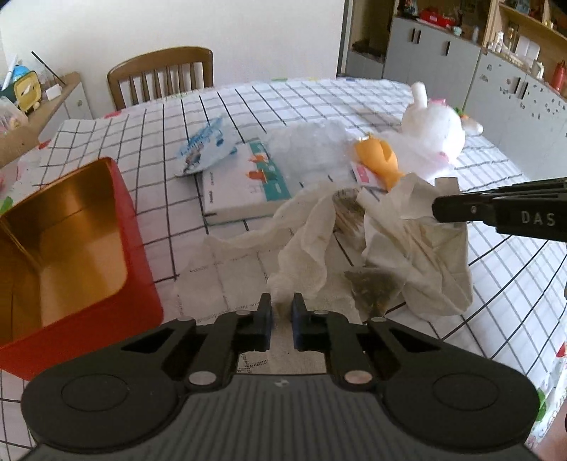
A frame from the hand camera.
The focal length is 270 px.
Can you tell me which is farther away, the crumpled white gauze cloth at pixel (x=418, y=255) or the red tin box at pixel (x=71, y=248)?
Answer:
red tin box
How far away does pixel (x=268, y=160) sit from the point where this was shot in millimetres? Digits only.
Answer:
290
Camera-to-pixel (x=330, y=91) range in millimetres? Digits only.
Answer:
502
Tell me the distance between the red tin box at pixel (x=71, y=248) and pixel (x=139, y=263). Answer in millimetres. Digits only.
Answer:
133
